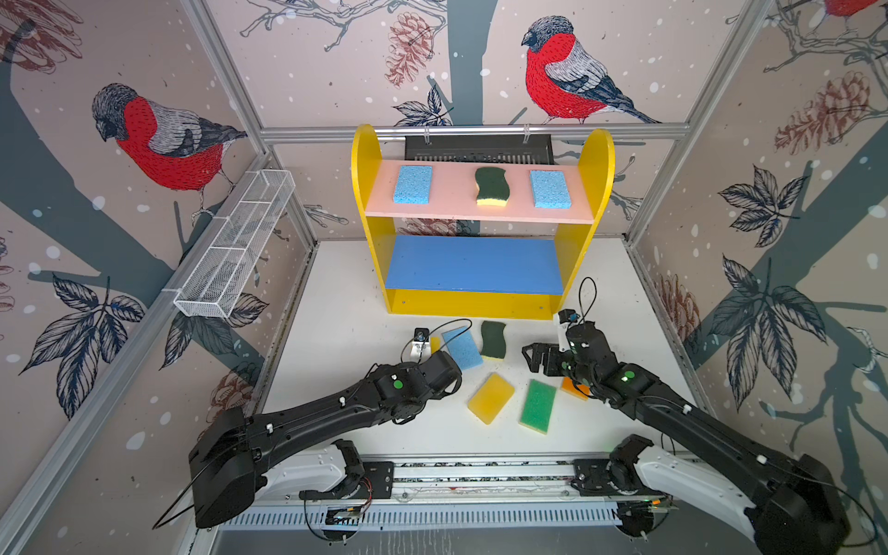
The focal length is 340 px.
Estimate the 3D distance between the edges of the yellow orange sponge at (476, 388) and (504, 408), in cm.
8.5
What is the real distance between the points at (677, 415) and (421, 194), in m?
0.61
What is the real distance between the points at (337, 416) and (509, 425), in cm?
48.8
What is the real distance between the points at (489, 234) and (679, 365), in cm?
71.8
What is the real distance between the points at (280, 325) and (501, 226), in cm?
82.0
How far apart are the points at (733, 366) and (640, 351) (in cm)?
20.3
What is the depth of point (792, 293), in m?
0.66
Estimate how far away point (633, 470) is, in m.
0.64
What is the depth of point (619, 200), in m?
1.16
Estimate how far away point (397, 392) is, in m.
0.55
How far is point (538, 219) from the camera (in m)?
0.72
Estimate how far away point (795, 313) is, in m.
0.65
